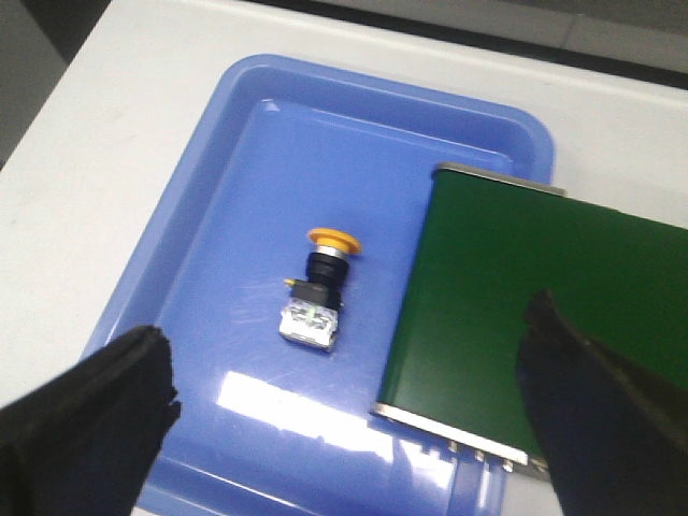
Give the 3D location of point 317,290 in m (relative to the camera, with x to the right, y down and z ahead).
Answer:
(-0.018, 0.035, 0.345)

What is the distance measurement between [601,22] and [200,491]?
0.43 meters

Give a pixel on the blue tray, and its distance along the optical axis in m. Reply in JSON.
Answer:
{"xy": [248, 129], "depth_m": 0.439}

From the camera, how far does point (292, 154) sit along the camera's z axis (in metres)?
0.43

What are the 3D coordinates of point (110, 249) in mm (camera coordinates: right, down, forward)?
(-175, 10, 398)

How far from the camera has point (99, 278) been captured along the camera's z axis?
0.39 meters

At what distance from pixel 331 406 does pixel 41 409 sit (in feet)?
0.93

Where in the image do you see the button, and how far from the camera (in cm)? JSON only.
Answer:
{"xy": [317, 291], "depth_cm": 34.4}

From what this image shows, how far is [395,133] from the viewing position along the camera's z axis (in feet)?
1.43

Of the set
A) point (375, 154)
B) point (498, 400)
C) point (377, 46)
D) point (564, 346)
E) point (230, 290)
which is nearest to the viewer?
point (564, 346)

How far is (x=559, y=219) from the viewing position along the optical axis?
12.82 inches

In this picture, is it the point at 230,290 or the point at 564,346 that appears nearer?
the point at 564,346

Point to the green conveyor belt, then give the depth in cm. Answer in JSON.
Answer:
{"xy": [516, 291], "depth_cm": 30.7}

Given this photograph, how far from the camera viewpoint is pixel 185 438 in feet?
1.10

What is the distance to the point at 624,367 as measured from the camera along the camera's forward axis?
0.289ft

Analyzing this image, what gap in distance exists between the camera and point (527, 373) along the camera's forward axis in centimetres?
11.2

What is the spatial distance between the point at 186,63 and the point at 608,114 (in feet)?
1.19

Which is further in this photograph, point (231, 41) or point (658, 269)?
point (231, 41)

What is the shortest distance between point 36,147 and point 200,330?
222mm

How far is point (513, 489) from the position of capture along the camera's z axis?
323 mm
